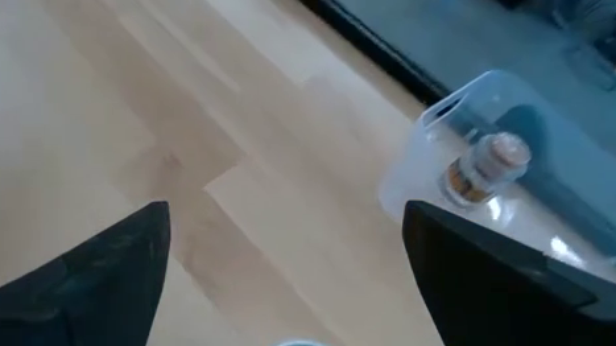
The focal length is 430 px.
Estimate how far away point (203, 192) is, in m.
0.307
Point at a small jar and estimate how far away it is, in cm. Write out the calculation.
Location: (490, 165)
Edges: (447, 196), (523, 141)
Span in the image = sqrt((523 - 447)^2 + (196 - 141)^2) = 94 px
Actual span ≈ 7.1 cm
Distance from the camera = focal length * actual span / span in the image = 430 * 7.1 / 94 = 32.5 cm
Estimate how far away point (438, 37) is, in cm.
215.1
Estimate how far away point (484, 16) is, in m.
2.404
